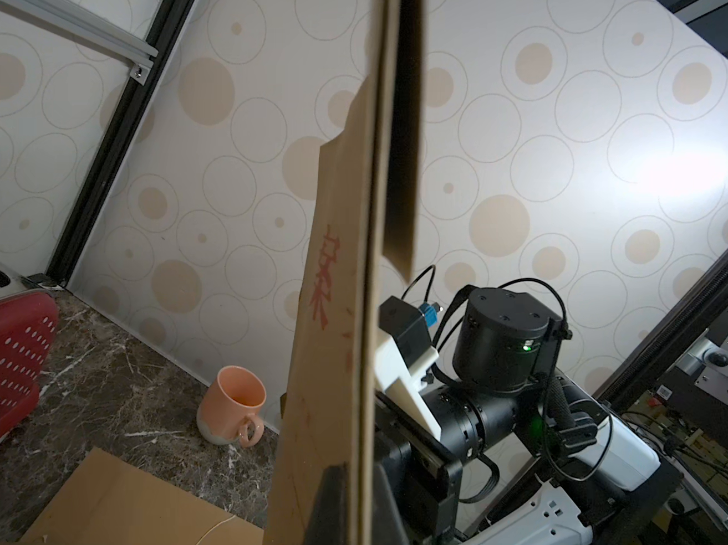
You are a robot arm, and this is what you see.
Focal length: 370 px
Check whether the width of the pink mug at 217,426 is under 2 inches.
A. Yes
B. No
B. No
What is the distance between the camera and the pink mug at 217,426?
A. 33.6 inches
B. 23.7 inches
B. 23.7 inches
